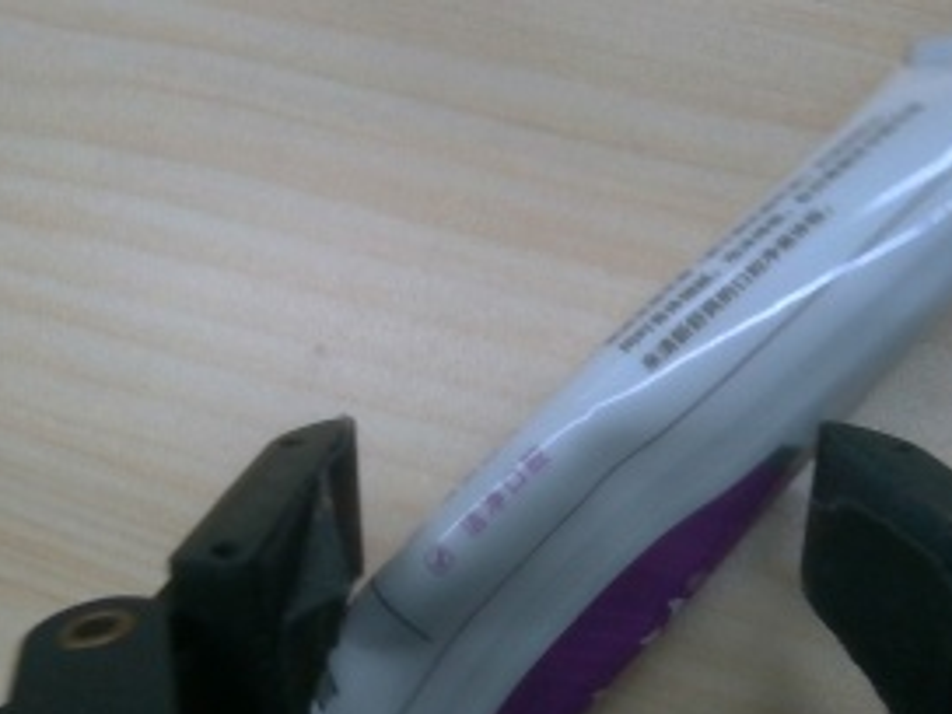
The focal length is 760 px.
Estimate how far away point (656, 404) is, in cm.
10.4
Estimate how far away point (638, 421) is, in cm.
10.4
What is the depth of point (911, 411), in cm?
12.0
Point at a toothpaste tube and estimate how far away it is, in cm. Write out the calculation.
Pixel: (537, 582)
Endpoints: (624, 326), (785, 476)
Apparent span = sqrt((785 - 624)^2 + (476 - 326)^2) = 220 px
Physical span ≈ 3.1 cm
Depth = focal length * physical span / apparent span = 760 * 3.1 / 220 = 10.7 cm
